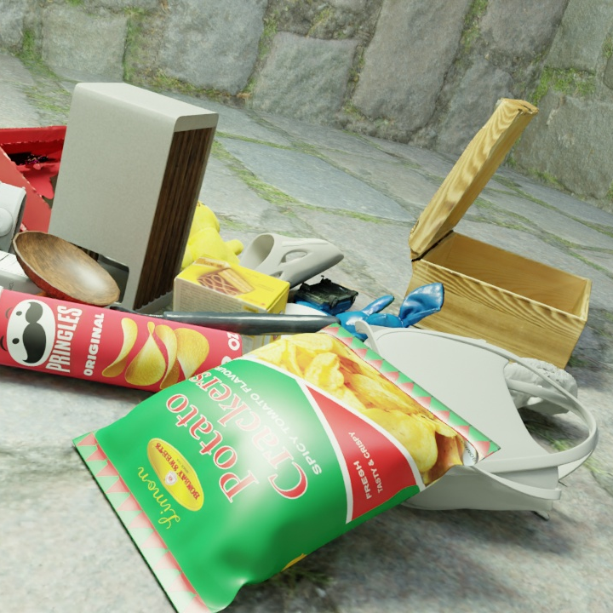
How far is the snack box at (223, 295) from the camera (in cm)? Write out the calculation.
Edge pixels: (172, 292), (271, 338)
True span ≈ 11.4 cm
Apparent span = √((271 - 172)² + (338 - 292)²) = 109 px
Focal length ≈ 780 px
Depth = focal length × true span / apparent span = 780 × 11.4 / 109 = 81.6 cm
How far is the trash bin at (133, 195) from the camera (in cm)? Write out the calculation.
Edge pixels: (172, 98), (121, 306)
True span ≈ 23.5 cm
Apparent span = √((172 - 121)² + (306 - 98)²) = 214 px
Depth = focal length × true span / apparent span = 780 × 23.5 / 214 = 85.7 cm
